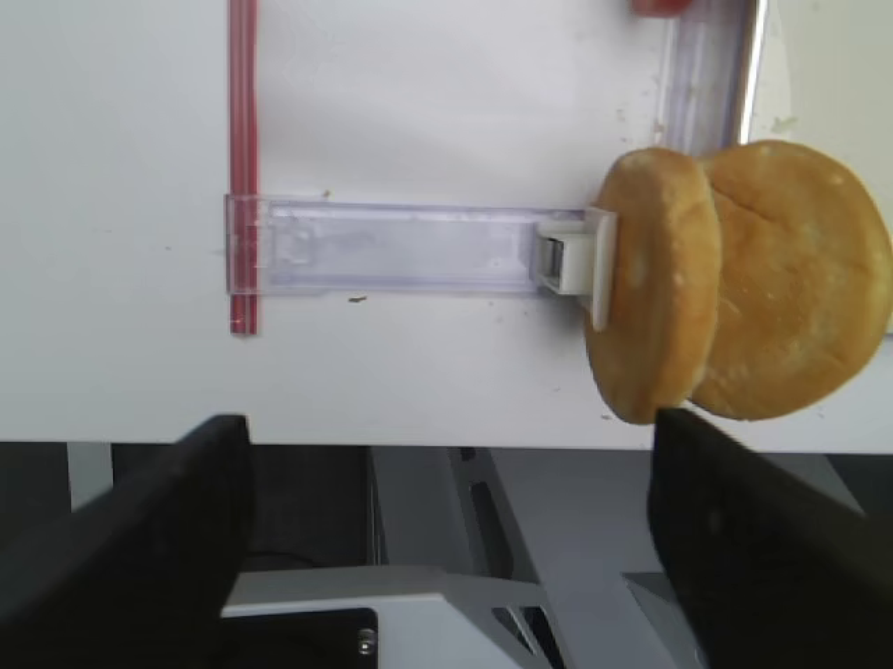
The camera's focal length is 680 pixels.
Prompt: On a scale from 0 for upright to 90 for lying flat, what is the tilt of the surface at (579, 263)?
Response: 81°

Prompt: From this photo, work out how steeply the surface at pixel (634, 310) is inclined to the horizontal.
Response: 88°

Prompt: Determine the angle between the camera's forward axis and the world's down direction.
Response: 16°

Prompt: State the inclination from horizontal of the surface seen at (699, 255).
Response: 24°

